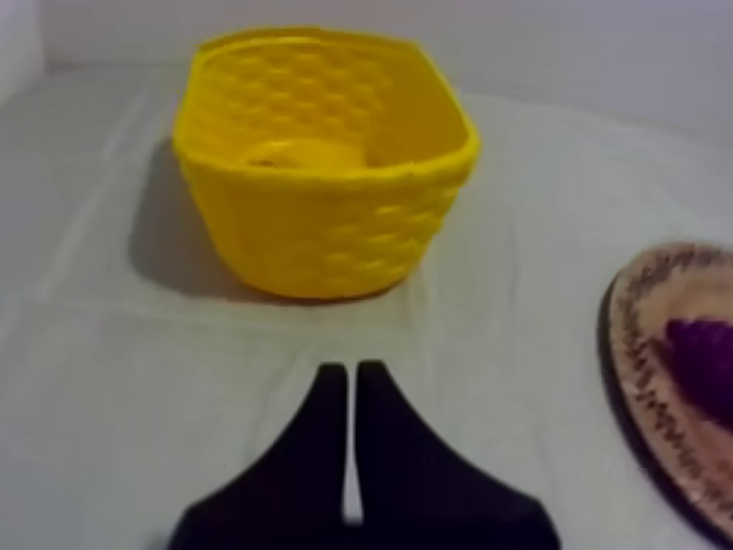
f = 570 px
Estimate the real-world distance between the yellow banana at (297, 152) and the board at (672, 366). Answer: ~36.8 cm
I'd like to know the distance between the spot at (694, 79) and the basket at (321, 176). Answer: ~64.5 cm
Checking: how far is the basket at (321, 176) from my camera right now? Answer: ~29.6 cm
What's the distance between the spot at (94, 363) and the spot at (511, 265)? Answer: ~31.8 cm
